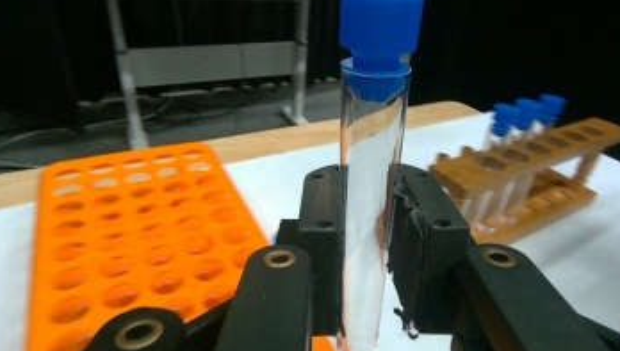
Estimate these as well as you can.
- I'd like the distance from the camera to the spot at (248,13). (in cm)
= 200.9
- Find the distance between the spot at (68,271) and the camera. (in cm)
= 21.2
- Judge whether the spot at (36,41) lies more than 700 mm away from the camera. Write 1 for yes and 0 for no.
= 1
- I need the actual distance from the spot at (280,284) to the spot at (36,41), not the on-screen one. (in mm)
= 1670
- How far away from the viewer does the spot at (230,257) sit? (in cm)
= 22.7
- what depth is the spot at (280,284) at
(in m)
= 0.065
